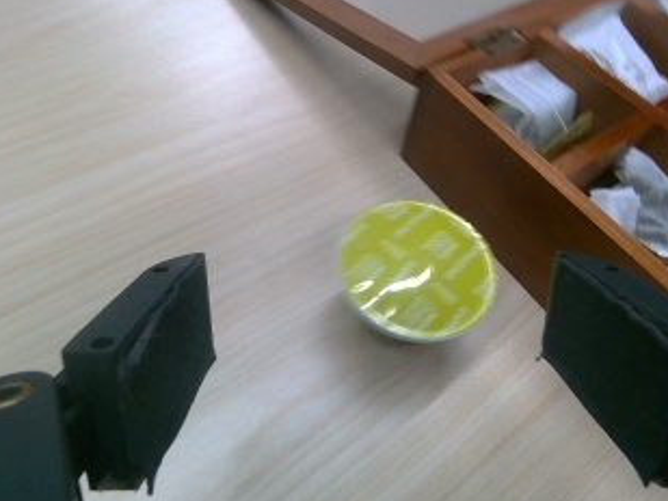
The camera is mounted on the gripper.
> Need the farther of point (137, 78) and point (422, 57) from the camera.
point (137, 78)
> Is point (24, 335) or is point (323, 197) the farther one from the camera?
point (323, 197)
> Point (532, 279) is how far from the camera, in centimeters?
19
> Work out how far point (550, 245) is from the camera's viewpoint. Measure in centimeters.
17
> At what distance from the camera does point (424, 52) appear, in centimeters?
20
